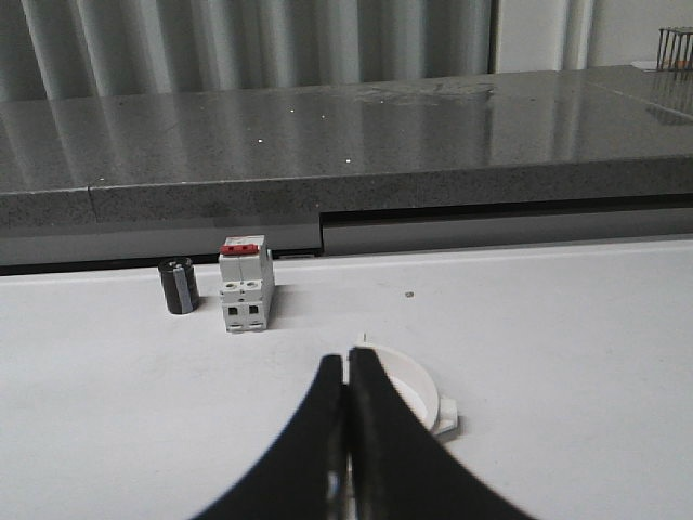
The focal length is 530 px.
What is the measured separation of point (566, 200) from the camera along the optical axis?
57.0cm

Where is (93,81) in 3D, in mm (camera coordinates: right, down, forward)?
(-505, -335, 1089)

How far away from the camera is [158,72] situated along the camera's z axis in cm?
106.3

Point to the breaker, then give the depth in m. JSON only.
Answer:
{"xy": [246, 284], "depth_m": 0.451}

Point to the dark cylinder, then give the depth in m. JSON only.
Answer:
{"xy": [179, 286], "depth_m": 0.477}

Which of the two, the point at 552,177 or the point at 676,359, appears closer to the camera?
the point at 676,359

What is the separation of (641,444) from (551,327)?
0.13 meters

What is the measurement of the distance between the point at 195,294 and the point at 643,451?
0.37 metres

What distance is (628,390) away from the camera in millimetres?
372

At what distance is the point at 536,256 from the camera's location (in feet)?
1.82

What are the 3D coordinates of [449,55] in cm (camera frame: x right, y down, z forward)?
(21.3, -38.2, 106.9)

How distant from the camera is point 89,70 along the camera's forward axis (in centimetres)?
108.5

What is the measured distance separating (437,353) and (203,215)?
11.05 inches

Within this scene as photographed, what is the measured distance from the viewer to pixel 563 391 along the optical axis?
0.37 metres

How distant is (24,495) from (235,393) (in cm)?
13.8

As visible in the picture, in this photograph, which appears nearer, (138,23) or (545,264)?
(545,264)

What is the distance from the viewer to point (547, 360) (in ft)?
1.33

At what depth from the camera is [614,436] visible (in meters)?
0.34

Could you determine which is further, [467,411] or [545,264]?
[545,264]
